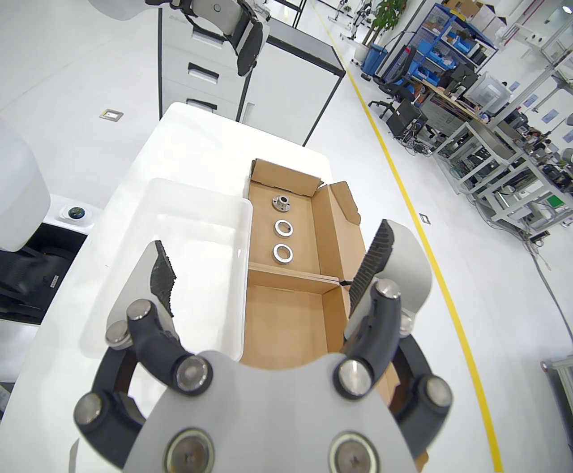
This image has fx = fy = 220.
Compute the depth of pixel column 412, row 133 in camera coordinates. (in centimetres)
From the viewpoint of this photo, pixel column 412, row 133 is 332.8 centimetres away.

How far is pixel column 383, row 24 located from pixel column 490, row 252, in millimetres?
The direct distance between pixel column 383, row 24 and pixel column 490, row 252 works out to 5417 millimetres.

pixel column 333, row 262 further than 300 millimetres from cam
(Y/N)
Y.

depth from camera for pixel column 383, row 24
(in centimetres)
From the lens, pixel column 383, row 24 is about 457.6 centimetres away.

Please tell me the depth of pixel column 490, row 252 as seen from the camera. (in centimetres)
Pixel column 490, row 252 has a depth from the camera of 237.0 centimetres.

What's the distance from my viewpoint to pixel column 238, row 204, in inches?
The camera sees pixel column 238, row 204 at a depth of 18.1 inches.

